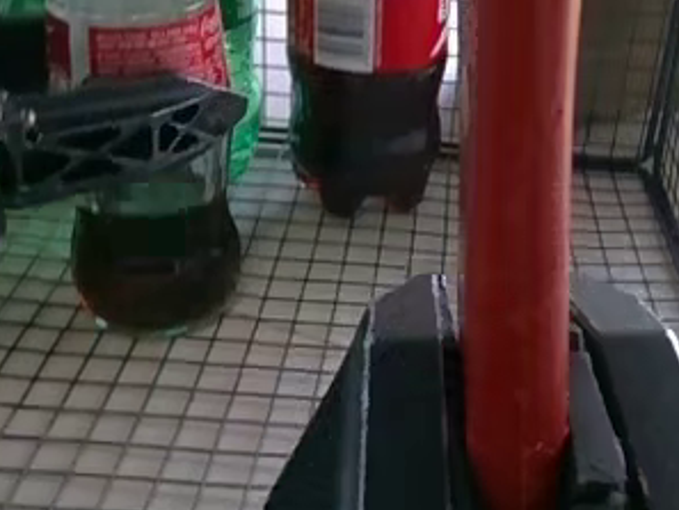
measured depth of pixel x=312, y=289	32.0 cm.
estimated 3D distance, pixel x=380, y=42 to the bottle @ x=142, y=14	8.9 cm.
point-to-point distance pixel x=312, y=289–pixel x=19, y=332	9.6 cm.
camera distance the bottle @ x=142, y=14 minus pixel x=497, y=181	19.4 cm.
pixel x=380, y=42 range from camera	31.0 cm.
